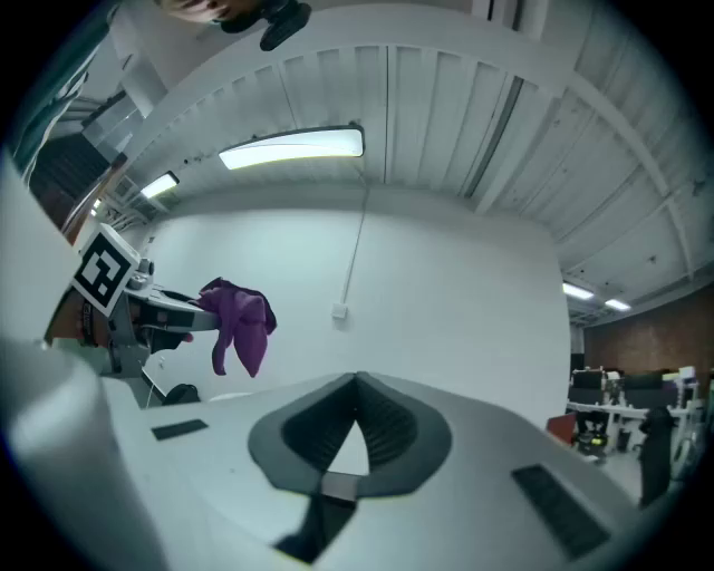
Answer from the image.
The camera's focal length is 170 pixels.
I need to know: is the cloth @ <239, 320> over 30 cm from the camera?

no

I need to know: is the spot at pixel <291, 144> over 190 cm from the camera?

no

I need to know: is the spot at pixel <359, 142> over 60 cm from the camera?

yes

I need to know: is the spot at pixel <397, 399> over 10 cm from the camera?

no

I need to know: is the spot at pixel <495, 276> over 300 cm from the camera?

no

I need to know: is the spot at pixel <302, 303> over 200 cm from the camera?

no

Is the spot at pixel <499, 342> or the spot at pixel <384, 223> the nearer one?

the spot at pixel <499, 342>

